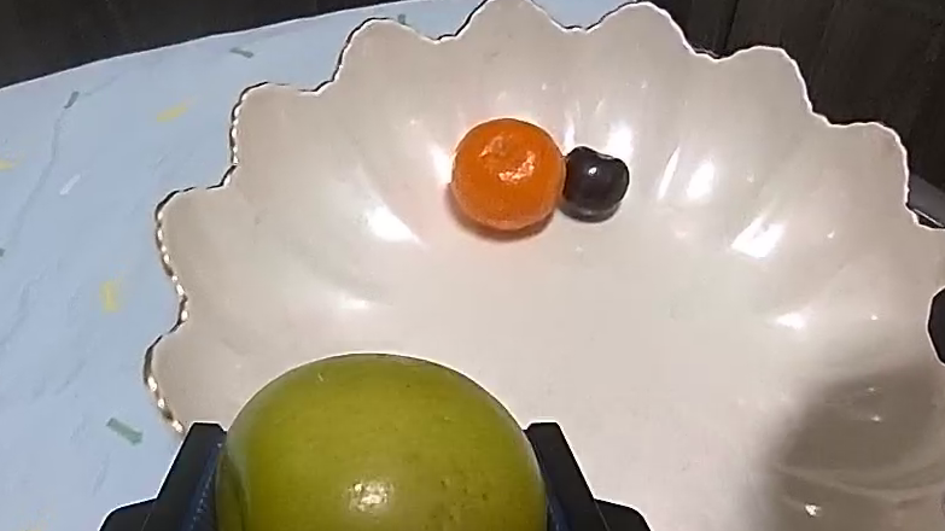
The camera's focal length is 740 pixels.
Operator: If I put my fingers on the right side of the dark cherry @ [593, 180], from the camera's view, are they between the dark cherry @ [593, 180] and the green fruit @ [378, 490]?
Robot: No.
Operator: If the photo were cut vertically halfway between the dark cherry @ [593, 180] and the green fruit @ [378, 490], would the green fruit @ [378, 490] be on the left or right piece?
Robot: Left.
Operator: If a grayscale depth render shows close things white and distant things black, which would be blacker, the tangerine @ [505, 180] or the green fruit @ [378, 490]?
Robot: The tangerine.
